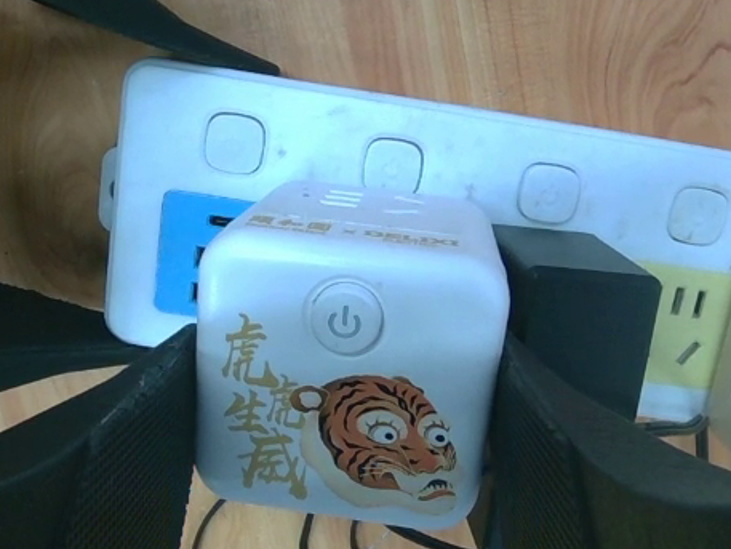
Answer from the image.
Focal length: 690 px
the tiger cube plug at (341, 362) to point (467, 316) straight line: 2.4 centimeters
distance from point (437, 413) to point (88, 144): 14.1 centimeters
the tiger cube plug at (341, 362) range from camera: 12.6 centimeters
point (530, 16) or point (453, 431) in front: point (453, 431)
